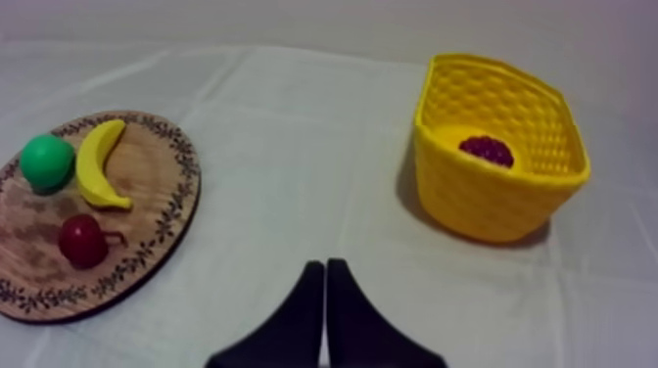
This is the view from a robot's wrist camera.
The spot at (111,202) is 1.5 cm above the table.
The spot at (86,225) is 3.9 cm above the table.
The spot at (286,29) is 3.0 cm above the table.
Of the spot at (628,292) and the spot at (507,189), the spot at (628,292) is lower.
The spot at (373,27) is 5.4 cm above the table.
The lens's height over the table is 28.0 cm.
